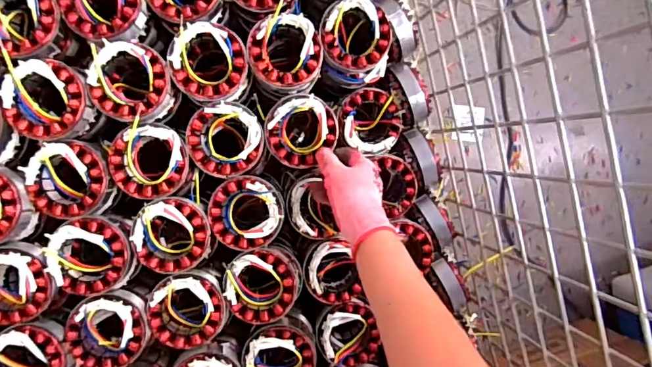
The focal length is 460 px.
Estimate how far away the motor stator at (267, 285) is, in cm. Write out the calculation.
Opposite edges: (262, 247), (262, 325)
True size ≈ 9.6 cm
Size in pixels = 325 - 247 = 78 px
Depth = focal length · true size / size in pixels = 460 · 9.6 / 78 = 56.6 cm
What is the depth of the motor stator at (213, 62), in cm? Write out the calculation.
Opposite edges: (167, 62), (247, 62)
True size ≈ 9.4 cm
Size in pixels = 247 - 167 = 80 px
Depth = focal length · true size / size in pixels = 460 · 9.4 / 80 = 54.0 cm
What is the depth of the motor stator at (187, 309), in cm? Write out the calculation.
Opposite edges: (146, 309), (228, 309)
True size ≈ 9.7 cm
Size in pixels = 228 - 146 = 82 px
Depth = focal length · true size / size in pixels = 460 · 9.7 / 82 = 54.4 cm
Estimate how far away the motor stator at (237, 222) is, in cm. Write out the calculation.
Opposite edges: (207, 213), (284, 213)
True size ≈ 9.2 cm
Size in pixels = 284 - 207 = 77 px
Depth = focal length · true size / size in pixels = 460 · 9.2 / 77 = 55.0 cm
